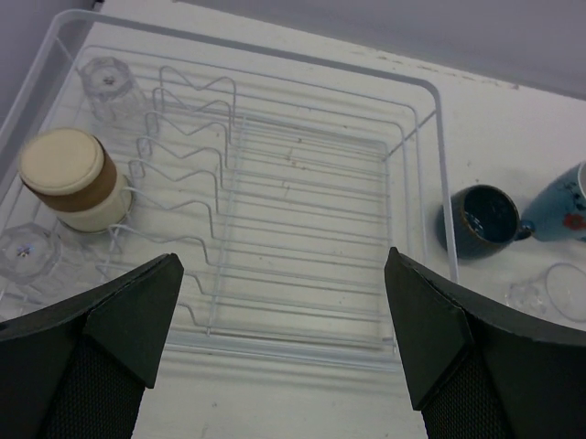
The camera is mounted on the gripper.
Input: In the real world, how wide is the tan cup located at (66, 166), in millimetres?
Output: 67 mm
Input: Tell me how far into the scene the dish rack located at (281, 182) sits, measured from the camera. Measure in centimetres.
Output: 44.5 cm
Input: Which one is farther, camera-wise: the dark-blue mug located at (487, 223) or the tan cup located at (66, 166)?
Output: the dark-blue mug
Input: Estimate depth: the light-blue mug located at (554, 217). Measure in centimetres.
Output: 42.8 cm
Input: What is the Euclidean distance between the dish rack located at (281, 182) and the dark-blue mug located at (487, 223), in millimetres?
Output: 261 mm
